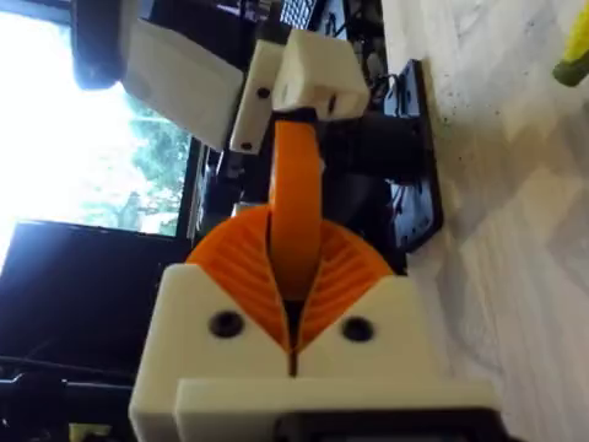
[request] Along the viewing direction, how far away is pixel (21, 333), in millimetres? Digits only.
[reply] 1593
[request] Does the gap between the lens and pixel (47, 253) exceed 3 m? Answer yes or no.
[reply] No
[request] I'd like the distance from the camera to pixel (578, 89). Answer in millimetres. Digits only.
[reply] 266
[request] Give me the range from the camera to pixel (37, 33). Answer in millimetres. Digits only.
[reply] 3089
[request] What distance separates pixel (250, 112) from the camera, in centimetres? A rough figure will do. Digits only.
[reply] 26
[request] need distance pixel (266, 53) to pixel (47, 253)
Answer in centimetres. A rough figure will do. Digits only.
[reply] 179
